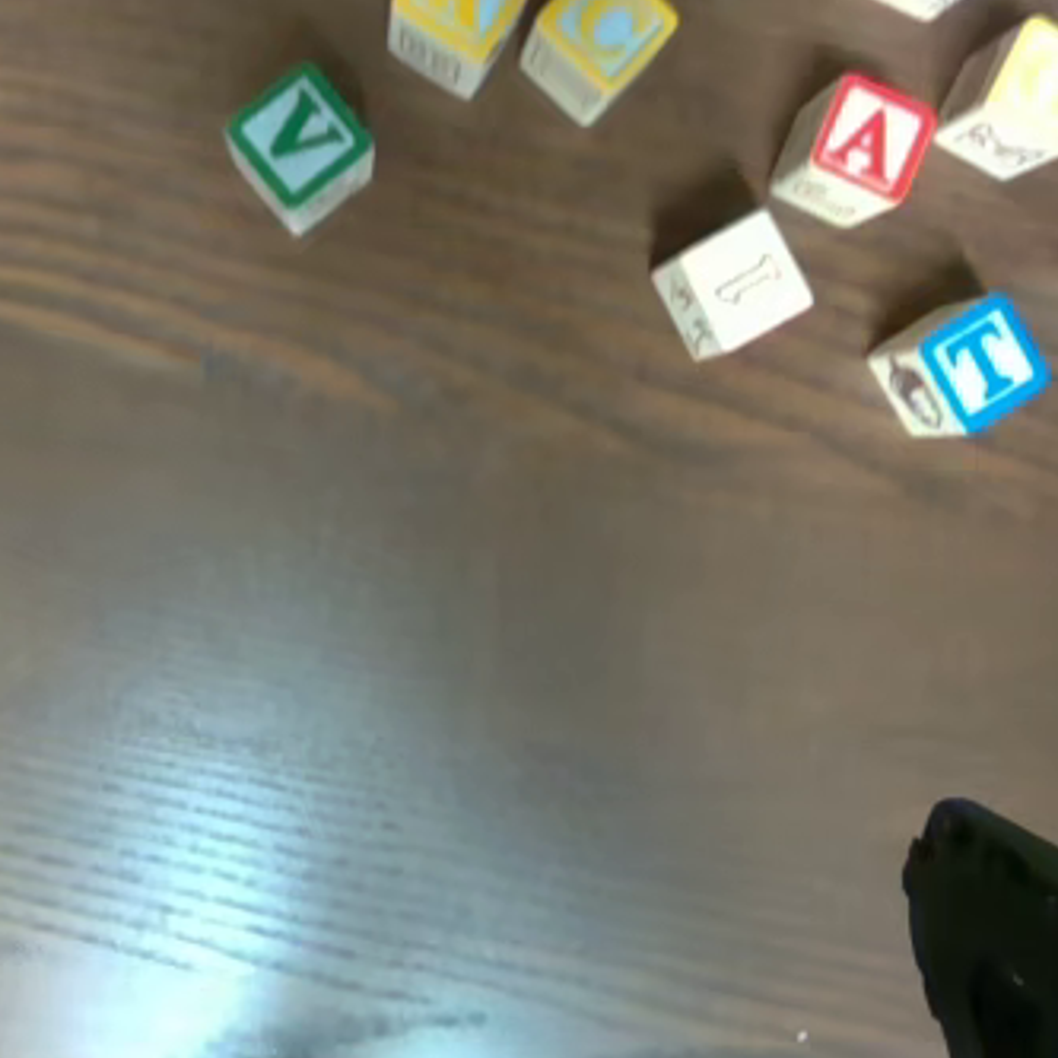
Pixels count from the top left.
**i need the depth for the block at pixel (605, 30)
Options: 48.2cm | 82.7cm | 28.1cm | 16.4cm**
28.1cm

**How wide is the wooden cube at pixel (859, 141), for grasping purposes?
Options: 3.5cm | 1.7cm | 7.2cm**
3.5cm

